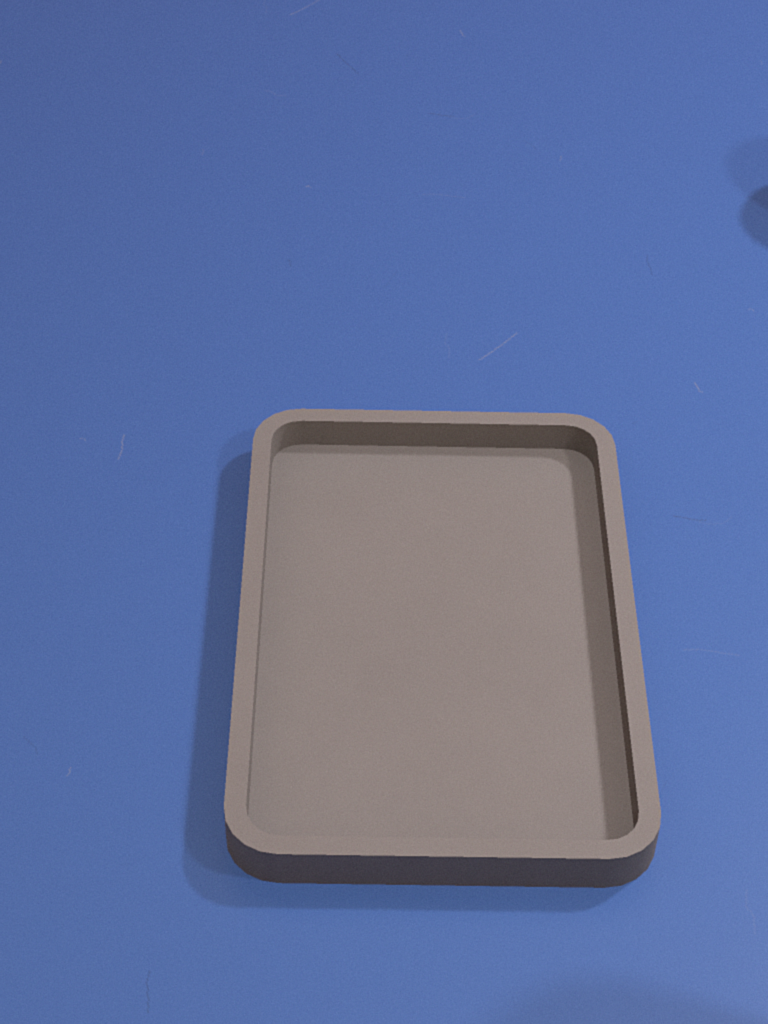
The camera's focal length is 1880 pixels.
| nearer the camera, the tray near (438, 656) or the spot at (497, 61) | tray near (438, 656) |
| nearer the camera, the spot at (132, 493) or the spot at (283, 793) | spot at (283, 793) |
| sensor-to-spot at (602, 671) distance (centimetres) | 59.5 |
